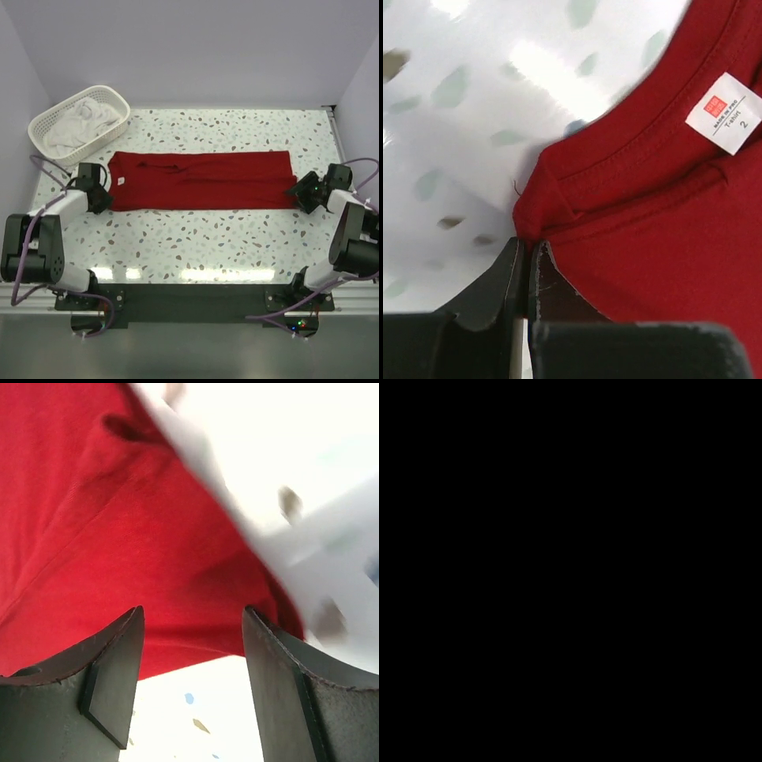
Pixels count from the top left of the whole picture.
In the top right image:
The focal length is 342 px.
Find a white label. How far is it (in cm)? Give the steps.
Pixel: (728, 113)
Edge pixels: (708, 139), (749, 89)
Size in pixels = sqrt((749 - 708)**2 + (139 - 89)**2) = 65 px
True size ~ 2.6 cm
Distance = focal length * true size / size in pixels = 342 * 2.6 / 65 = 13.7 cm
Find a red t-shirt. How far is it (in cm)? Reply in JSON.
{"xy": [682, 240], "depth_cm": 15.9}
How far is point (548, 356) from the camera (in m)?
0.031
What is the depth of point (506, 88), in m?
0.126
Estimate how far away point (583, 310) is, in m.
0.077
